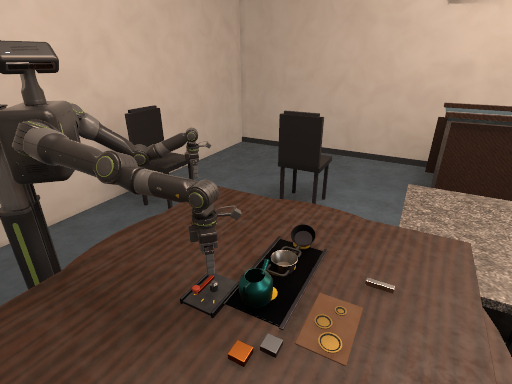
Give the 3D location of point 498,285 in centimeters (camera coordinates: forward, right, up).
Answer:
(144.0, 115.6, -44.6)

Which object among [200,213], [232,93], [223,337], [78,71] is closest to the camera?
[200,213]

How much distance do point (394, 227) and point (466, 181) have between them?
2.339 m

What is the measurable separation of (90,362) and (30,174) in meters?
0.718

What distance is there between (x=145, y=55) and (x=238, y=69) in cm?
204.1

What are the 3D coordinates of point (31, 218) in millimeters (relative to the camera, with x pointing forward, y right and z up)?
(1245, -926, -109)

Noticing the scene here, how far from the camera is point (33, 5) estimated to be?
2440 millimetres

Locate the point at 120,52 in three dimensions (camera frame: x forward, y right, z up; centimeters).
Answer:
(319.1, -143.2, 147.4)

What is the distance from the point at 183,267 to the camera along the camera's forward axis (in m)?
1.120

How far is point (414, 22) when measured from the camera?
386.6 cm

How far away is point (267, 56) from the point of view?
4.943 metres

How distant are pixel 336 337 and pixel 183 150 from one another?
3877 mm

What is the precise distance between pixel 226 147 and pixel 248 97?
978 mm

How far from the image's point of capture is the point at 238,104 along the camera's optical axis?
212.69 inches

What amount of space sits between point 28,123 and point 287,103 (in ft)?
14.732

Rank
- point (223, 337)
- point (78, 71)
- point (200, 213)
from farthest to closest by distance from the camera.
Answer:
point (78, 71) > point (223, 337) > point (200, 213)

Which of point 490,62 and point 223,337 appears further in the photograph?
point 490,62

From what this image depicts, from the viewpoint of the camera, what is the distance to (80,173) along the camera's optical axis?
10.048ft

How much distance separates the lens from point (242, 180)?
3.944 metres

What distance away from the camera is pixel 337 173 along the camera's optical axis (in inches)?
164.25

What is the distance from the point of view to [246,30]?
4.953 m

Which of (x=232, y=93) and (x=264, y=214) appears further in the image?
(x=232, y=93)

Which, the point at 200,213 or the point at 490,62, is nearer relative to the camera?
the point at 200,213
